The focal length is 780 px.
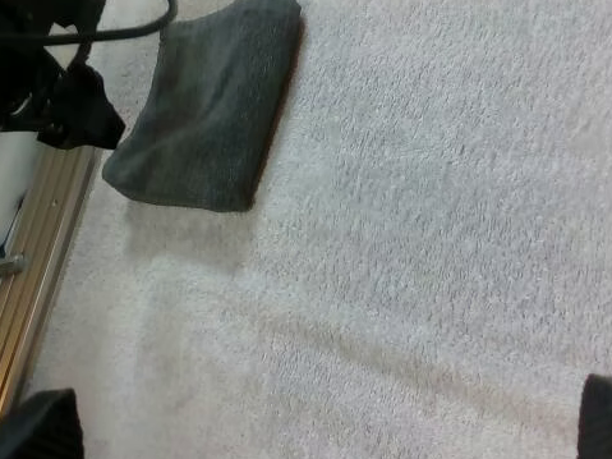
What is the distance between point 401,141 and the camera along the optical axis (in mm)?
476

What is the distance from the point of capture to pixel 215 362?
0.525m

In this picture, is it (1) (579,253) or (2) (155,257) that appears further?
(2) (155,257)

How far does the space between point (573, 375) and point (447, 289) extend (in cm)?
8.2

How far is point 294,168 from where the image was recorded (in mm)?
531

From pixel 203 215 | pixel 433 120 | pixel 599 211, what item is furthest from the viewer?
pixel 203 215

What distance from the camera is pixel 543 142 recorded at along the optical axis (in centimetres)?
41.3

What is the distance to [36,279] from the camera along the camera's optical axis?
0.672 meters

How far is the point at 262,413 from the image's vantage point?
0.485 meters

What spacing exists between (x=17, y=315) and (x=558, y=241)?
0.474 metres

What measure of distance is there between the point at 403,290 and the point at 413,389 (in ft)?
0.185

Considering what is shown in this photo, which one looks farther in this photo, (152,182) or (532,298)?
(152,182)

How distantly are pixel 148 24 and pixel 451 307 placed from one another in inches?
15.98

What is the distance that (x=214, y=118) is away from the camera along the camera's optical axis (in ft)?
1.819

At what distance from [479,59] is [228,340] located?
0.240 m

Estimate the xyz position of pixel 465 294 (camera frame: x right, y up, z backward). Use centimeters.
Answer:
(8.5, -3.5, -41.6)

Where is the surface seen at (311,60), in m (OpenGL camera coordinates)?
(0.003, 0.118, -0.551)

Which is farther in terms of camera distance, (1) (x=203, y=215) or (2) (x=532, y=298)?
(1) (x=203, y=215)

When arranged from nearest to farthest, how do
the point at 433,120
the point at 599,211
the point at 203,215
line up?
the point at 599,211 < the point at 433,120 < the point at 203,215

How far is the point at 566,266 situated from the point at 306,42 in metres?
0.263

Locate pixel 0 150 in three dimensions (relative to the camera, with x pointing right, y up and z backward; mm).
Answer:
(-438, 114, -1120)

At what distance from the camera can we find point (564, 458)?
1.177ft

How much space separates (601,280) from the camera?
1.220 ft
